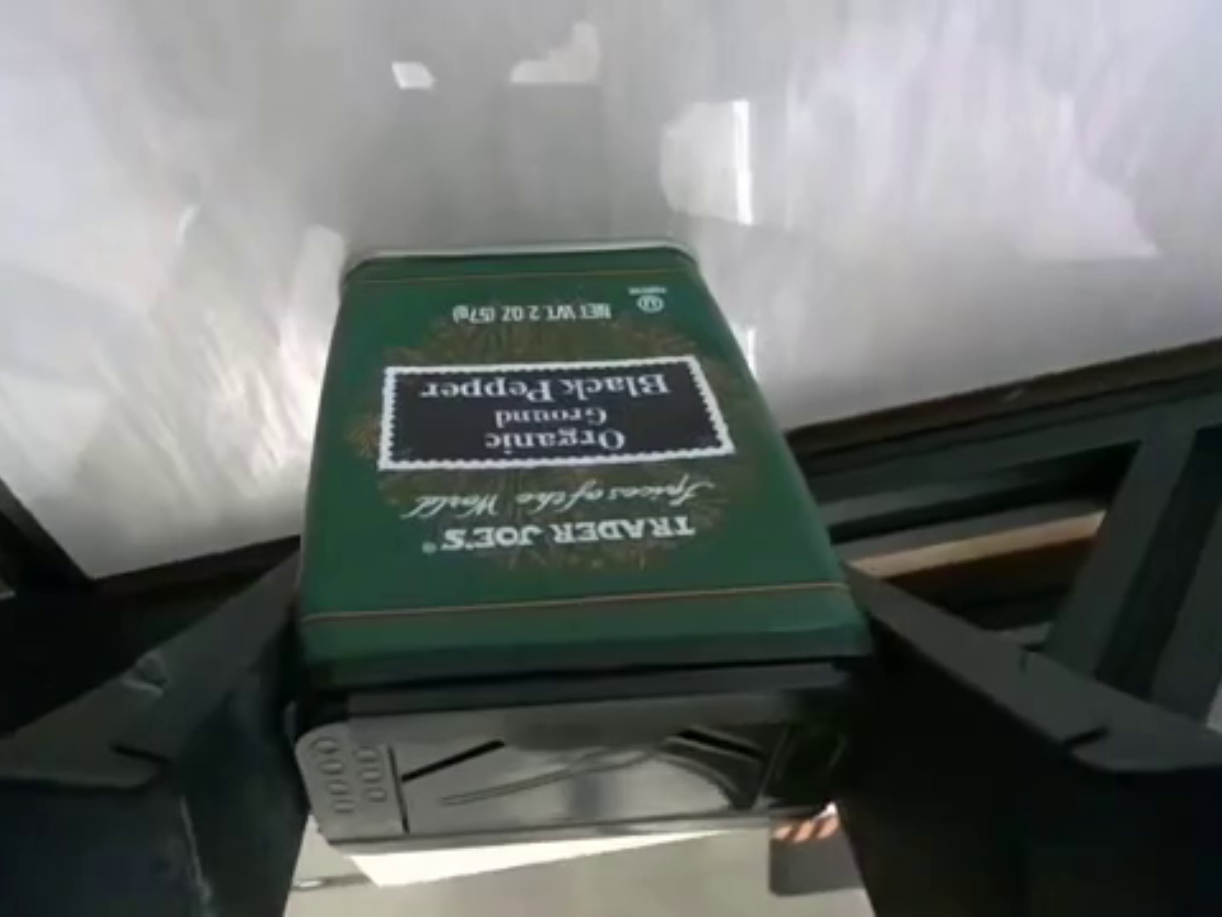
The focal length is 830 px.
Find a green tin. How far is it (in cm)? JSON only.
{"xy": [563, 526], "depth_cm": 9.2}
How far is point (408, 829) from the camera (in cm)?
9.4
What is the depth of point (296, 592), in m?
0.086
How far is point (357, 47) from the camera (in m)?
0.121
